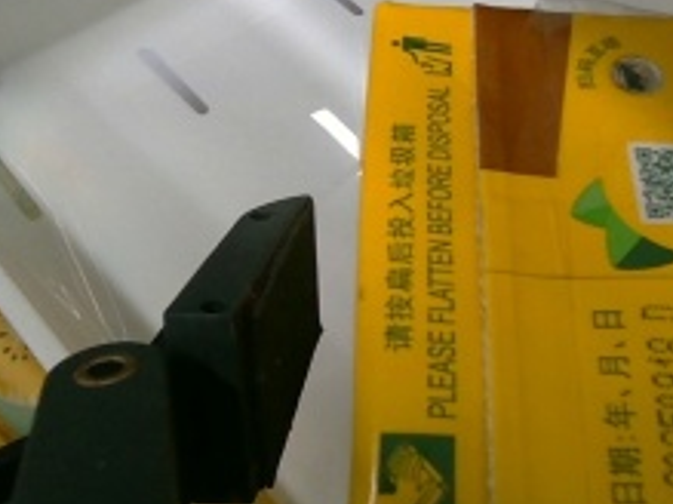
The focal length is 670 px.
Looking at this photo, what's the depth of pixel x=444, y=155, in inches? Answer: ~2.6 in
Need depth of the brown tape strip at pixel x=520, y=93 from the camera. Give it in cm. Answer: ~6.9 cm
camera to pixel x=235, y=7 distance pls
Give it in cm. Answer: ~23.0 cm
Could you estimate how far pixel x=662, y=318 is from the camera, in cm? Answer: ~5.7 cm
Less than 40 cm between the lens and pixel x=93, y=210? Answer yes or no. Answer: yes
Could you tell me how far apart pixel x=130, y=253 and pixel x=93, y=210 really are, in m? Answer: ~0.018 m
